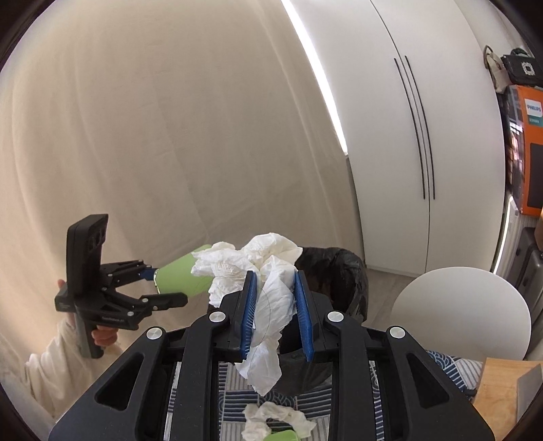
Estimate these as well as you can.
In the depth comparison of the bin at column 339, row 271 and point column 328, row 158, the closer one is the bin at column 339, row 271.
Relative to the crumpled white tissue at column 268, row 271, the cup at column 180, row 275 is further back by 3.5 inches.
Of the two, point column 214, row 357 and point column 103, row 132, the one nearest the camera is point column 214, row 357.
Between point column 378, row 152 and point column 319, row 259, the more distant from the lens is point column 378, row 152.
Measured from the camera, point column 302, row 48 sits behind point column 108, row 166 by 17.6 inches.
